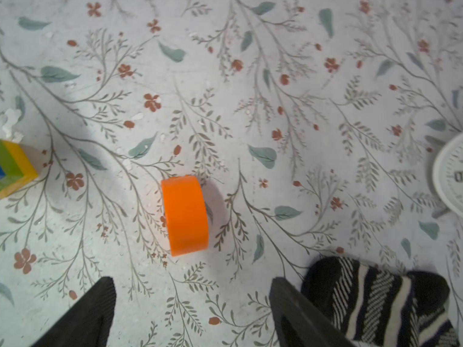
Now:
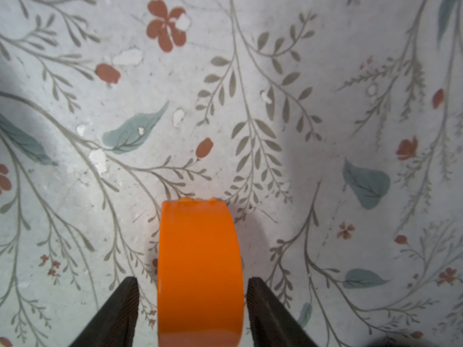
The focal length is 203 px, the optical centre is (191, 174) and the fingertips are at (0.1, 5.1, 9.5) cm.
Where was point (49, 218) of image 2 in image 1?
[102, 199]
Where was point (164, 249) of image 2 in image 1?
[166, 203]
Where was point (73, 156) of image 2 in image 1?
[115, 164]
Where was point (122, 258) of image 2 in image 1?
[142, 219]
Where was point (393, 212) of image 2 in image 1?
[284, 168]
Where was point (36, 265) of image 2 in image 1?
[94, 230]
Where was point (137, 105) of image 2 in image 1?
[143, 135]
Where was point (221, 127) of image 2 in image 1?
[183, 139]
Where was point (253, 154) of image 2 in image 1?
[201, 149]
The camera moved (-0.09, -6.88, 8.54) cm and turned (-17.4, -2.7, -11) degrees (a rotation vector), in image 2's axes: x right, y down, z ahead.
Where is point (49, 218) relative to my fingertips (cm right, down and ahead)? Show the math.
In image 1: (102, 199)
Lens distortion: small
Corrected for the turn = (102, 199) rotated by (17.4, 2.7, 11) degrees = (114, 121)
Parallax in y = 121 − 218 = -97 px
Pixels from centre = 121 − 174 = -53 px
Depth = (focal length × move down − pixels from centre × move ahead) ÷ parallax = (203 × (-6.88) − (-53) × 8.54) ÷ (-97) = (-1396.64 − (-452.62)) ÷ (-97) = -944.02 ÷ (-97) = 9.7 cm
Right of the camera = (x − centre x) × depth ÷ focal length = (49 − 191) × 9.7 ÷ 203 = -6.8 cm
Down from the camera = (y − centre y) × depth ÷ focal length = (218 − 174) × 9.7 ÷ 203 = 2.1 cm
Offset = (right, down, depth) − fingertips = (-6.8, 2.1, 9.7) − (0.1, 5.1, 9.5) = (-6.9, -3.0, 0.2) cm
Would closing now pinch that exact spot? no
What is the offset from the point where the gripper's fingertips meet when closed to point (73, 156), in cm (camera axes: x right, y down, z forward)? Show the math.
In image 1: (115, 164)
Lens distortion: small
Corrected for the turn = (115, 164) rotated by (17.4, 2.7, 11) degrees = (130, 86)
Parallax in y = 86 − 156 = -70 px
Pixels from centre = 86 − 174 = -88 px
Depth = (focal length × move down − pixels from centre × move ahead) ÷ parallax = (203 × (-6.88) − (-88) × 8.54) ÷ (-70) = (-1396.64 − (-751.52)) ÷ (-70) = -645.12 ÷ (-70) = 9.2 cm
Right of the camera = (x − centre x) × depth ÷ focal length = (73 − 191) × 9.2 ÷ 203 = -5.3 cm
Down from the camera = (y − centre y) × depth ÷ focal length = (156 − 174) × 9.2 ÷ 203 = -0.8 cm
Offset = (right, down, depth) − fingertips = (-5.3, -0.8, 9.2) − (0.1, 5.1, 9.5) = (-5.4, -5.9, -0.3) cm
Would closing now pinch that exact spot? no
